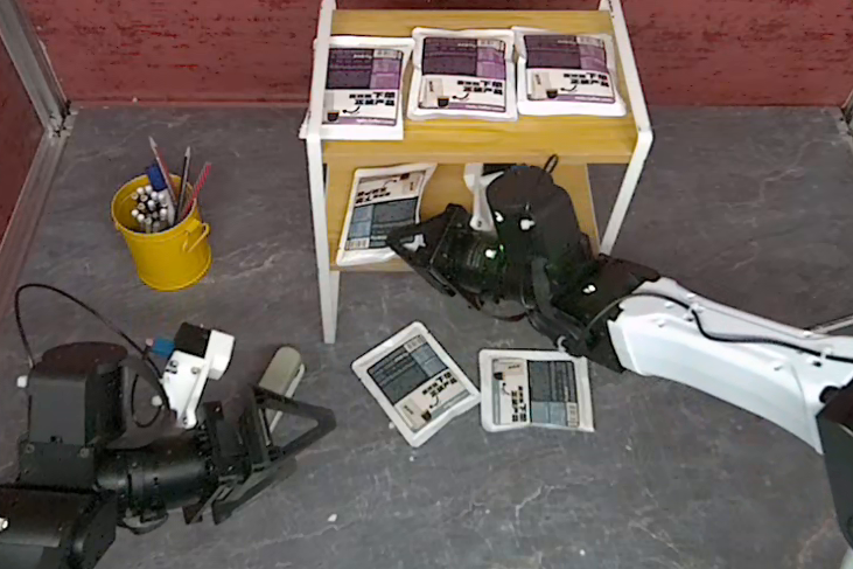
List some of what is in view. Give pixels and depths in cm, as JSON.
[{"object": "pens in bucket", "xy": [153, 205], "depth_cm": 90.2}, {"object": "yellow pen bucket", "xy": [179, 256], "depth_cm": 99.7}]
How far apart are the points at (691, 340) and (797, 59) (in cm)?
77.1
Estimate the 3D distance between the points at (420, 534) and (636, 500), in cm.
22.8
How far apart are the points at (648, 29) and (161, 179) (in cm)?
67.6
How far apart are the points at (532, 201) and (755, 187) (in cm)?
61.2
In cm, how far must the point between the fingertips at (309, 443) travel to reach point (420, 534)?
22.5
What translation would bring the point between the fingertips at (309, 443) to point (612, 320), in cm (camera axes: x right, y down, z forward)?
23.6, -11.3, -7.0
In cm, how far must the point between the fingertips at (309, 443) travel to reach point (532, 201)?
27.4
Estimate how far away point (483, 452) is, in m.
0.912
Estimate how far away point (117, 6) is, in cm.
113.7
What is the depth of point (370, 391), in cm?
95.1
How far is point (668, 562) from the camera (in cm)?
84.3
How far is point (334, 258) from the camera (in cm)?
86.1
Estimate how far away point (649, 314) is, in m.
0.618
